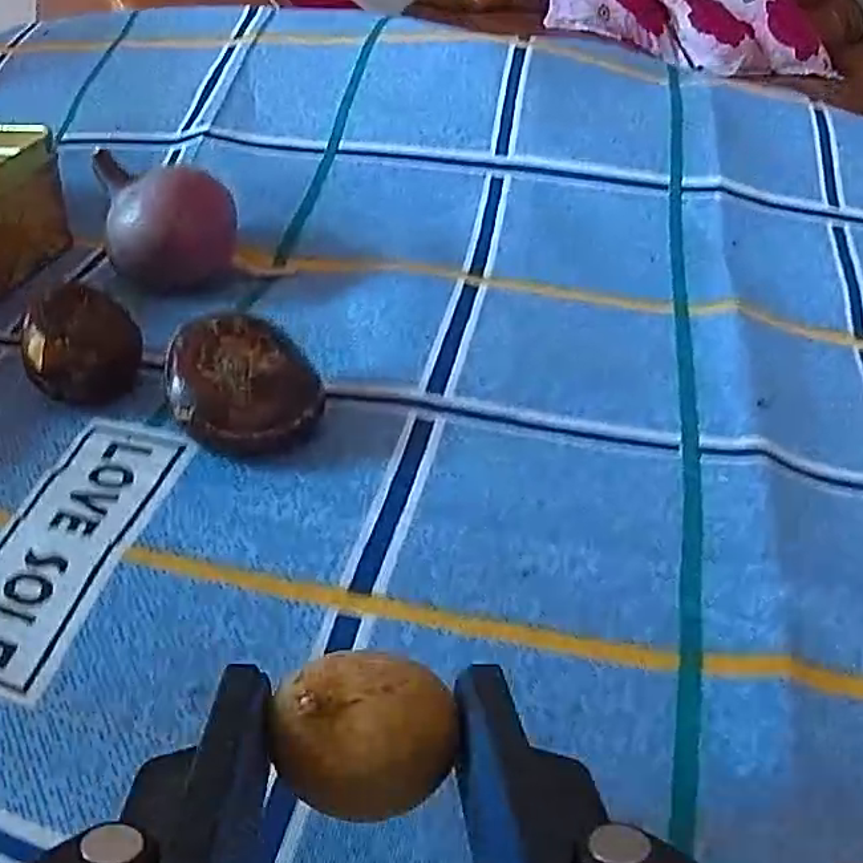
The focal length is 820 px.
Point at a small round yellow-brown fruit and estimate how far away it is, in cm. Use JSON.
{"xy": [364, 734], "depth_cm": 10.3}
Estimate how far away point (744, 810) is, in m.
0.143
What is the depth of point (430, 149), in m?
0.345
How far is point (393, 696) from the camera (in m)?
0.107
